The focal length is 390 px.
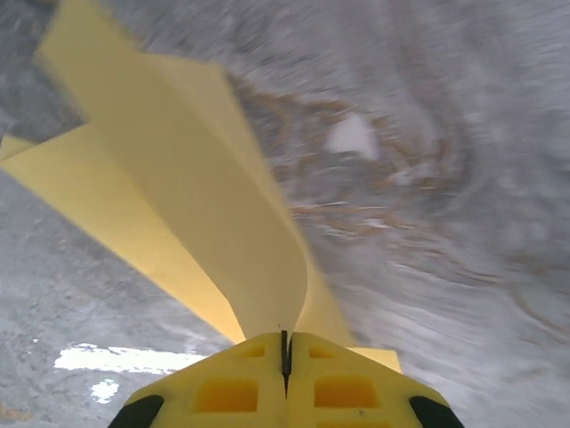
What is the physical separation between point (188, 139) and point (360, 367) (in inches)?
4.07

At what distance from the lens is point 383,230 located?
0.17 m

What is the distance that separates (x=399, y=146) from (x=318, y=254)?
5.6 centimetres

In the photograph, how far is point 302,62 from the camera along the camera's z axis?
149mm

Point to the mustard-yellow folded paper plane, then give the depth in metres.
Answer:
[187, 210], 0.147 metres

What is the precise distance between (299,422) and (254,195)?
4.08 inches

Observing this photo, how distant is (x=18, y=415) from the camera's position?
0.467 feet

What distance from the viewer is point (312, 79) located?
15.1 cm

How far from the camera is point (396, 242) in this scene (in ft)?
0.55

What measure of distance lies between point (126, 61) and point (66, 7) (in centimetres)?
2.5

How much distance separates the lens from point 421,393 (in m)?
0.06

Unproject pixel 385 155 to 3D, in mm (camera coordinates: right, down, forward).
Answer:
(42, -24, 162)

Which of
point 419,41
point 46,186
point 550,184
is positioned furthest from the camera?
point 550,184

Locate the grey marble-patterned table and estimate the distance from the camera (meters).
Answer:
(475,169), 0.173 meters

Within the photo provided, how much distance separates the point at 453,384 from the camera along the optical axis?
0.609 feet

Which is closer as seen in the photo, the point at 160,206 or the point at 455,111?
the point at 160,206

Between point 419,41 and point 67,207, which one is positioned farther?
point 419,41

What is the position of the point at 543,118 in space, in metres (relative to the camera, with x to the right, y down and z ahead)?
(0.118, -0.043, 0.178)

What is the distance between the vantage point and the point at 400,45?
0.516 ft
